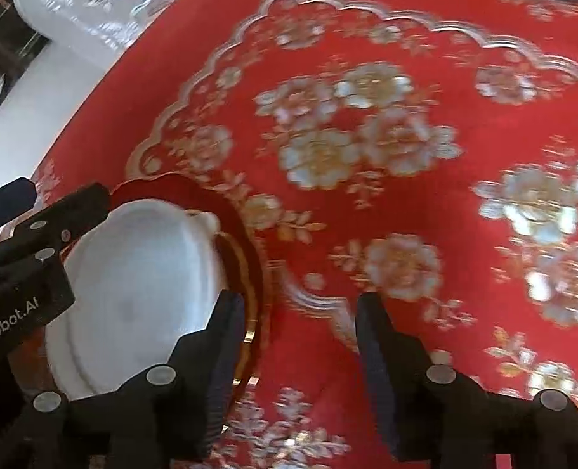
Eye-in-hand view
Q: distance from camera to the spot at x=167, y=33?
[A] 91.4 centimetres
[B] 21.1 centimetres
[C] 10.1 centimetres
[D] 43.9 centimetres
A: [D] 43.9 centimetres
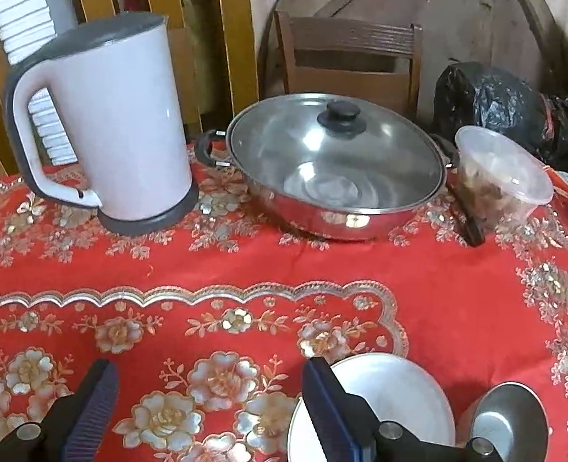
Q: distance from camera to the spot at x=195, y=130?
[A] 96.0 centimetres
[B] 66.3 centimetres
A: [A] 96.0 centimetres
